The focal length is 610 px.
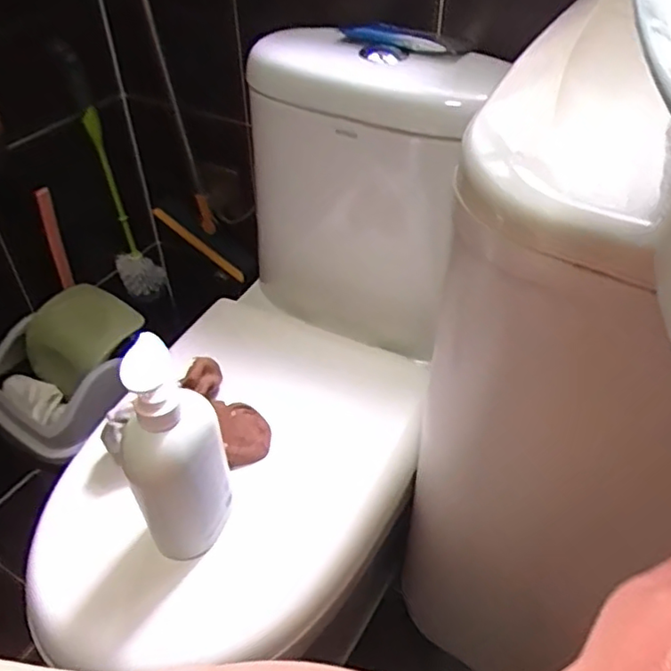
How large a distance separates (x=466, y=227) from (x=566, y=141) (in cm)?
8.2

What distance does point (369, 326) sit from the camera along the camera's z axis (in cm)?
90.5

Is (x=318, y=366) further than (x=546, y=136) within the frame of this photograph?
Yes

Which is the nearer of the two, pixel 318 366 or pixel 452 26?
pixel 452 26

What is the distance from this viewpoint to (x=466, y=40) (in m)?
0.71

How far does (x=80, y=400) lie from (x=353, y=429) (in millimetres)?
398

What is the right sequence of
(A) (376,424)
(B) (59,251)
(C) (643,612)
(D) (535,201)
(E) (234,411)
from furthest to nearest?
(B) (59,251)
(A) (376,424)
(E) (234,411)
(D) (535,201)
(C) (643,612)

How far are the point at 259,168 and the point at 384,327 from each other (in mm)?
285

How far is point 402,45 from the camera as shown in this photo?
670 mm

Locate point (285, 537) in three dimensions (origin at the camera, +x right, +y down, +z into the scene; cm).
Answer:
(-6.5, 26.1, 79.0)

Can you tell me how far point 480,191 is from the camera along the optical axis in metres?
0.38

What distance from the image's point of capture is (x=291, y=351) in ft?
2.68

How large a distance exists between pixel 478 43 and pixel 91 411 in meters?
0.70

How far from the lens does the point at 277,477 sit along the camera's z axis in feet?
2.59

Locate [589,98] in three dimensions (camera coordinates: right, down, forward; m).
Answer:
(0.173, -0.162, 0.418)

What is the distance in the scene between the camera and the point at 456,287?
47.0 centimetres

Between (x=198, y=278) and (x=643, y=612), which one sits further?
(x=198, y=278)

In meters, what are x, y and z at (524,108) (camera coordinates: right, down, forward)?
(0.124, -0.149, 0.403)

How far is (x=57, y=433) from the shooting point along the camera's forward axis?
870 millimetres

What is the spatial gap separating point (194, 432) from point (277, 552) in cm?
37.2

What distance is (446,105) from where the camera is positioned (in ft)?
2.34

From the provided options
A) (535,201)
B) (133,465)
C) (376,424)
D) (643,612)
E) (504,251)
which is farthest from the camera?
(376,424)

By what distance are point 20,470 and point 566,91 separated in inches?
44.90
